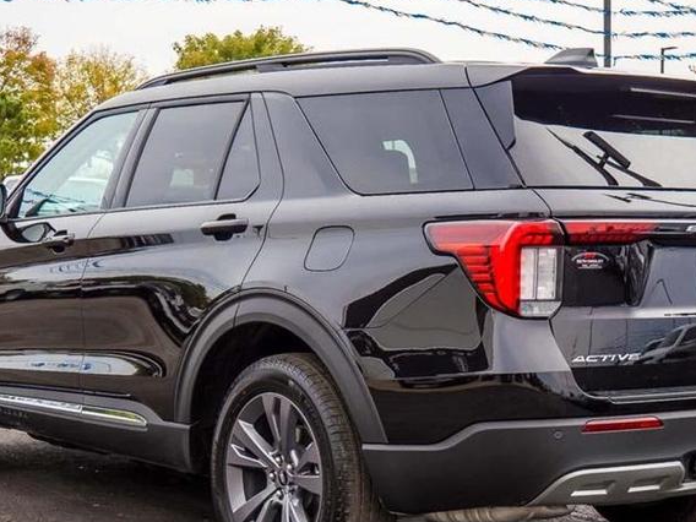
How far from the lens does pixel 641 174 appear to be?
4545mm

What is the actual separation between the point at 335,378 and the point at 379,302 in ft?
1.02

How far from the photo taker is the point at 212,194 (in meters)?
5.33

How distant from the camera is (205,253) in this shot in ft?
17.0

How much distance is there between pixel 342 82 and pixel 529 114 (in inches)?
32.1

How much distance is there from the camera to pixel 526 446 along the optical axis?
13.6 ft

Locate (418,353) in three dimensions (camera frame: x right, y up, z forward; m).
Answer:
(0.22, -0.29, 4.32)

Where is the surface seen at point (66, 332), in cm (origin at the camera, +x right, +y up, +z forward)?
(-119, -30, 599)

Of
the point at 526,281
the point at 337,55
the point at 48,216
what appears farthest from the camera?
the point at 48,216

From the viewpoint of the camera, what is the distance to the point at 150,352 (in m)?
5.43

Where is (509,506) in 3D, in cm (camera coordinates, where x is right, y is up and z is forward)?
(49, -75, 428)

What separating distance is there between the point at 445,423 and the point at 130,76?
227 ft

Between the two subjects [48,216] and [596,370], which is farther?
[48,216]

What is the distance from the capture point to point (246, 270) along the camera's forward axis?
4948mm

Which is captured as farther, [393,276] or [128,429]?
[128,429]

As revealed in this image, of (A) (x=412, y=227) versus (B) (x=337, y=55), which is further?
(B) (x=337, y=55)

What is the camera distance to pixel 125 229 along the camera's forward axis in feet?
18.6

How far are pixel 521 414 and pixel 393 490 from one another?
19.9 inches

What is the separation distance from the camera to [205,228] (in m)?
5.19

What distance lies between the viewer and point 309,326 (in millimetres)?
4630

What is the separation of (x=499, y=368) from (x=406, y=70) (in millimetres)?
1198

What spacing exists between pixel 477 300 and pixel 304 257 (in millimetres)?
762

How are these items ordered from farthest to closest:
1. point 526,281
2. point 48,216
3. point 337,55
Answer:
point 48,216 → point 337,55 → point 526,281
